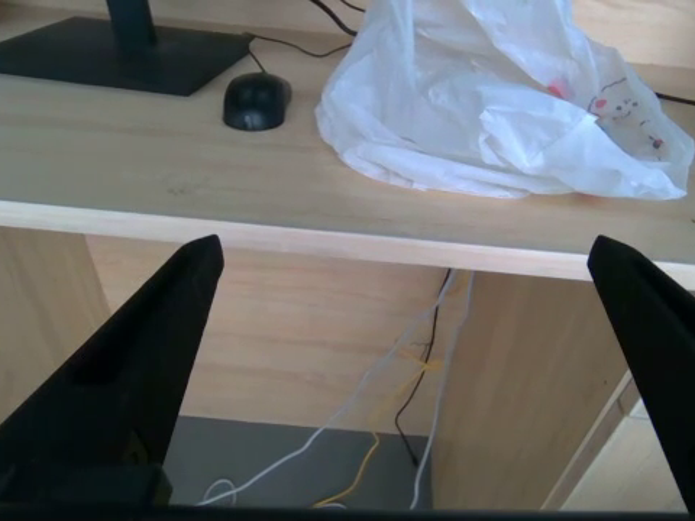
Of pixel column 177, row 120 and pixel column 629, row 265, the camera is farther from pixel column 177, row 120.
In the real scene, pixel column 177, row 120 and pixel column 459, row 307 are separated by 599 millimeters, point to point.
The z-distance from the camera to pixel column 422, row 161 is 303 millimeters.
Judging by eye, pixel column 459, row 307 is 835 millimeters from the camera.
